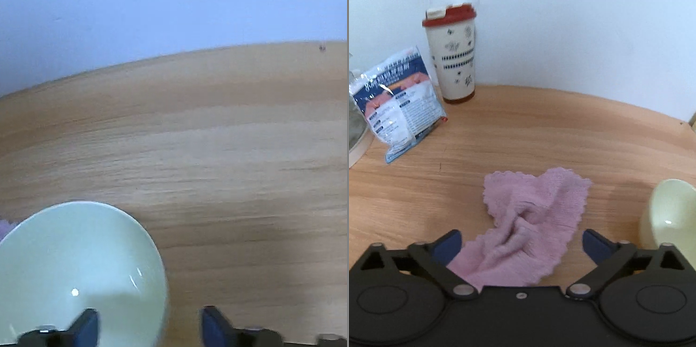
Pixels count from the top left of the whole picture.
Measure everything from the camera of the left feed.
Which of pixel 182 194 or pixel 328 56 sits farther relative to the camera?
pixel 328 56

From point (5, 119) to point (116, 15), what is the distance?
165 millimetres

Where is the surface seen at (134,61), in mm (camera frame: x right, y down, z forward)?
(-37, -113, 342)

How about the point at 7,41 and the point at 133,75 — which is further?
the point at 7,41

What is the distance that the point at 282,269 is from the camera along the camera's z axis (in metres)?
0.174

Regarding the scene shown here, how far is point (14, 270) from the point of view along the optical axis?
6.17 inches

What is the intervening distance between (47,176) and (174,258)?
0.430ft

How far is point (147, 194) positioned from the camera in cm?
22.7

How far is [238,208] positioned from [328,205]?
0.177ft

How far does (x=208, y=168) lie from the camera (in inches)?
9.02

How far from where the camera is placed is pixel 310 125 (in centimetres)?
23.3

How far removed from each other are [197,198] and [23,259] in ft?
0.353

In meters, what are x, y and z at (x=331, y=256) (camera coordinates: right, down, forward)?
(0.085, 0.041, 0.171)

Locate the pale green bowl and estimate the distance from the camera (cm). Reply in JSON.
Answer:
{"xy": [62, 282], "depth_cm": 16.1}

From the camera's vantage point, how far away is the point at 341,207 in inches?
7.37

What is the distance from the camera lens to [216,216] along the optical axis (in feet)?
0.670

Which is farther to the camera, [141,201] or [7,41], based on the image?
[7,41]

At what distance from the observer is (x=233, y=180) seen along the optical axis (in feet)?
0.716
